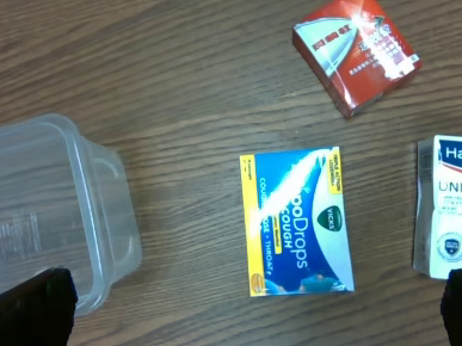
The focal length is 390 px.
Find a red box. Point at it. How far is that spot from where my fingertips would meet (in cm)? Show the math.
Where the fingertips would meet: pixel (252, 290), depth ≈ 9.5 cm
Red box: pixel (356, 50), depth ≈ 31.9 cm
Ahead = object depth − fingertip depth = 31.9 − 9.5 = 22.4 cm
Right of the fingertips ≈ 8.5 cm
Down from the fingertips ≈ -11.6 cm
Distance = √(ahead² + right² + down²) = √(22.4² + 8.5² + (-11.6)²) = 26.6 cm
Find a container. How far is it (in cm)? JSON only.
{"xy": [2, 205], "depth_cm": 35.9}
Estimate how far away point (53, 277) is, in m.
0.087
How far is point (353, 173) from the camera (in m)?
0.335
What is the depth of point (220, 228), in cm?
33.9
